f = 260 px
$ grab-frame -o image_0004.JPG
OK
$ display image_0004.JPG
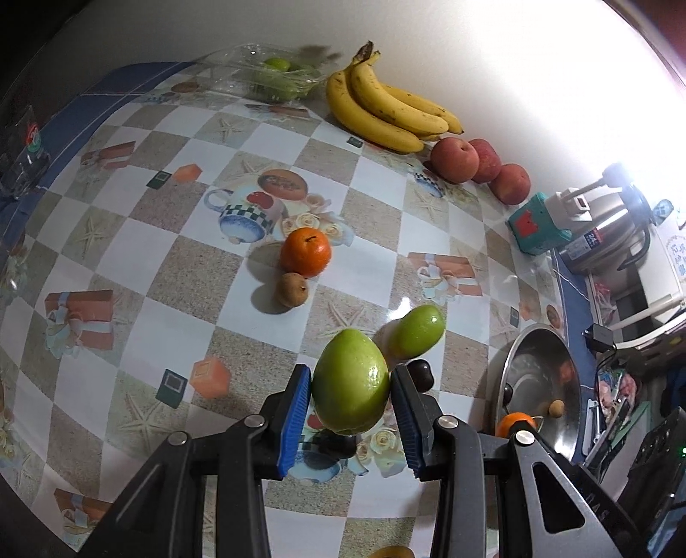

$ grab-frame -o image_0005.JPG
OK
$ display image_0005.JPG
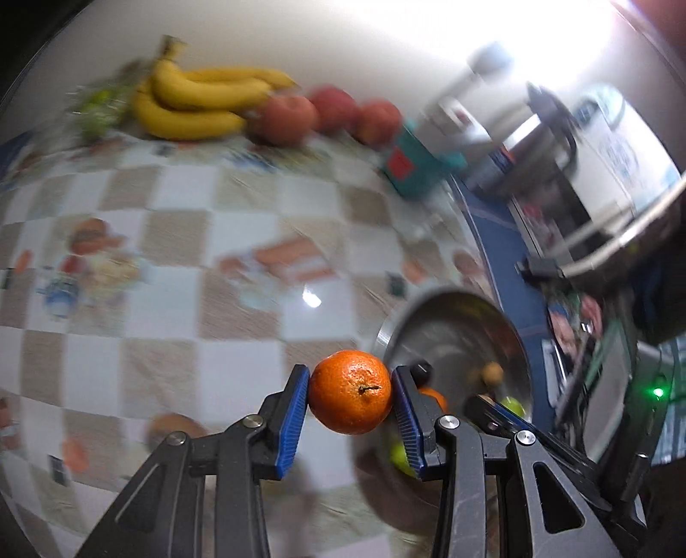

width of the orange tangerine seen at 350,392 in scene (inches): 1.4
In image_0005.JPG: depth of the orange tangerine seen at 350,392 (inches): 4.0
